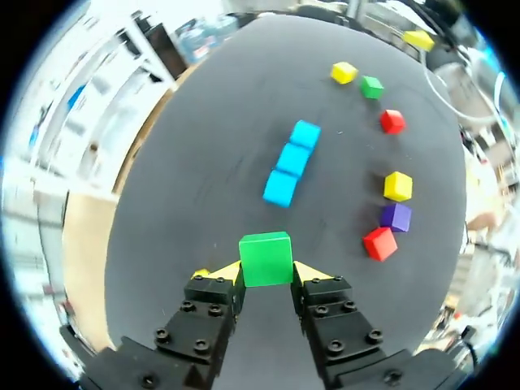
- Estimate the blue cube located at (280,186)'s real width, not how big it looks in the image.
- approximately 0.030 metres
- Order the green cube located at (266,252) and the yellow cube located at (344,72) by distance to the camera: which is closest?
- the green cube
